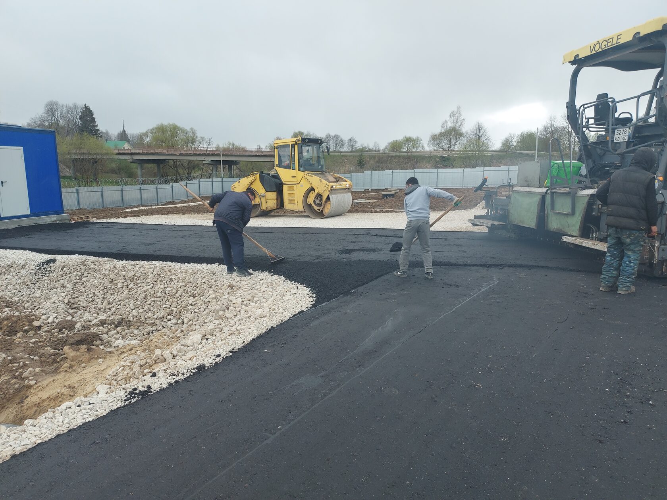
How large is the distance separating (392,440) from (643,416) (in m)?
1.73

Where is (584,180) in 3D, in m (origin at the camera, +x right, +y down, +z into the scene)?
(4.30, -1.19, 7.53)

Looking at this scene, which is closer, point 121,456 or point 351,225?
point 121,456

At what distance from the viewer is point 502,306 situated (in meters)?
5.24

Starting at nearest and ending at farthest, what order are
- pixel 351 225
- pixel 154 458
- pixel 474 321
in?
pixel 154 458 < pixel 474 321 < pixel 351 225

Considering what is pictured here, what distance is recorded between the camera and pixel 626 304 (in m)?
5.13

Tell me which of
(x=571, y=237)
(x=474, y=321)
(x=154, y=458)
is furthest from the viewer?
(x=571, y=237)

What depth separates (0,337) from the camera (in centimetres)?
625

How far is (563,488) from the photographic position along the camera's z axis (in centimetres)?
234

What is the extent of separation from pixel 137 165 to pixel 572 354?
52.7 m

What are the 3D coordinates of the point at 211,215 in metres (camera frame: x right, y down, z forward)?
(-5.04, -1.43, 18.11)

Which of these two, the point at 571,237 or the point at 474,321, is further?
the point at 571,237

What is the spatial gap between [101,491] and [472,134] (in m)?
53.7

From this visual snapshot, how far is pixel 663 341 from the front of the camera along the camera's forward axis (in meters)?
4.12

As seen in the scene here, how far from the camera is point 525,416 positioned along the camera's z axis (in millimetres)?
3000

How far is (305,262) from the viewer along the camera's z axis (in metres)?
7.91

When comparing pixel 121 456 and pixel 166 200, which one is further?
pixel 166 200

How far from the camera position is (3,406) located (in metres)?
4.16

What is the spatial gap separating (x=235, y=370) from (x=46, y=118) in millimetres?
74564

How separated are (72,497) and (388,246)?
753 centimetres

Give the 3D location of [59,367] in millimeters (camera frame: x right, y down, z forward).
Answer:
(-3093, 1325, 4957)

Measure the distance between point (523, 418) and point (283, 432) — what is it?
162 centimetres

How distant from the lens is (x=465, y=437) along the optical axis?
279 cm
